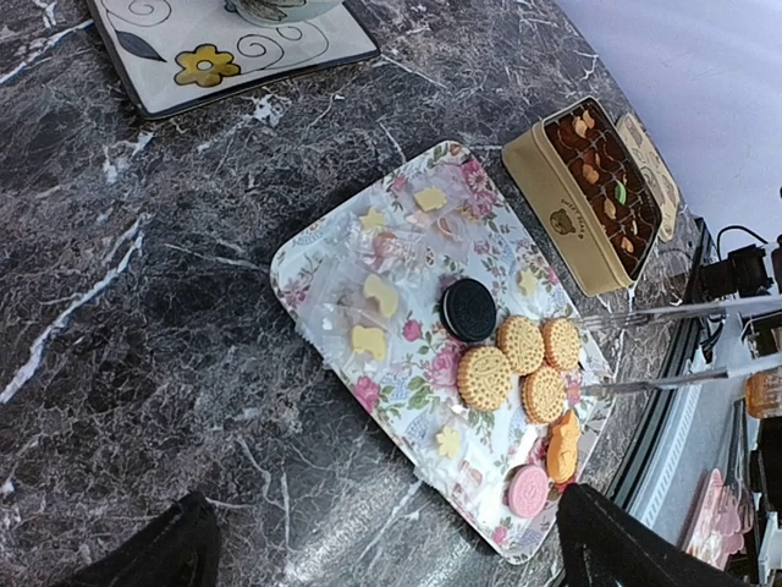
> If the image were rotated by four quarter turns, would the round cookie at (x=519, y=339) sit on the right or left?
right
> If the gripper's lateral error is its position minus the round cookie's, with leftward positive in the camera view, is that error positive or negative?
positive
